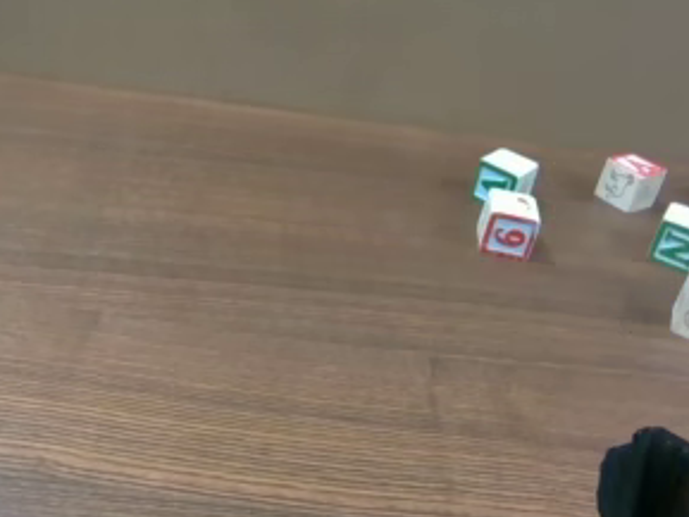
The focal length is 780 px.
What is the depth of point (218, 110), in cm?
60.9
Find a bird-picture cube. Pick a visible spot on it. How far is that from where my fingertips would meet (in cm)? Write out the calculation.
Where the fingertips would meet: at (247, 471), depth: about 9.5 cm
Bird-picture cube: at (506, 217), depth: about 46.1 cm
Ahead = object depth - fingertip depth = 46.1 - 9.5 = 36.6 cm
Right of the fingertips: about 15.1 cm
Down from the fingertips: about -2.2 cm
Distance = sqrt(ahead^2 + right^2 + down^2) = sqrt(36.6^2 + 15.1^2 + (-2.2)^2) = 39.7 cm
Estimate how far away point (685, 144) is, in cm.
62.1
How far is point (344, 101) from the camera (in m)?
0.62
